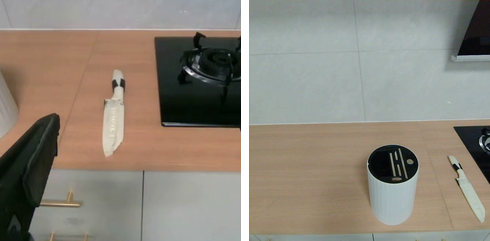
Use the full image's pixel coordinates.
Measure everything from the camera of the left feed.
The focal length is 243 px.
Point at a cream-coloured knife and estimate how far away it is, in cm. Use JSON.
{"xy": [112, 120], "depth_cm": 47.1}
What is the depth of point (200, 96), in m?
0.544
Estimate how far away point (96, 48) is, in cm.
73.3
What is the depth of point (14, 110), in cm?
48.8
